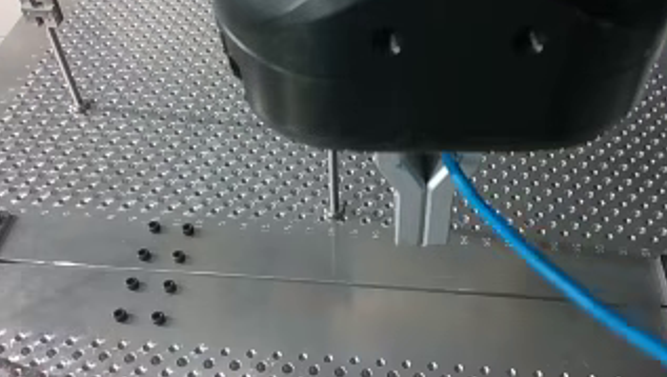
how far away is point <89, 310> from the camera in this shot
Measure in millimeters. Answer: 529 mm
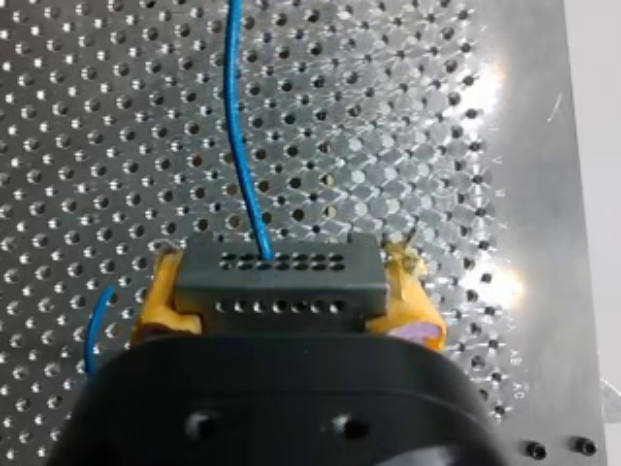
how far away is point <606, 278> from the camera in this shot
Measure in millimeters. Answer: 371 mm
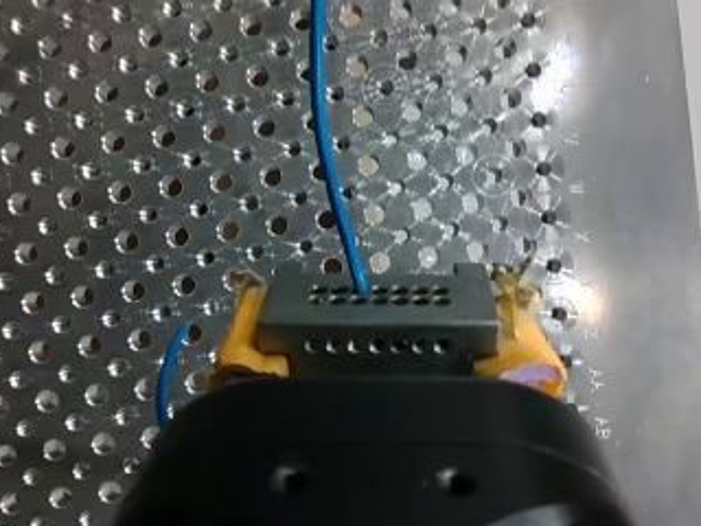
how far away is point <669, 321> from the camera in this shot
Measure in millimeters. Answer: 267 mm
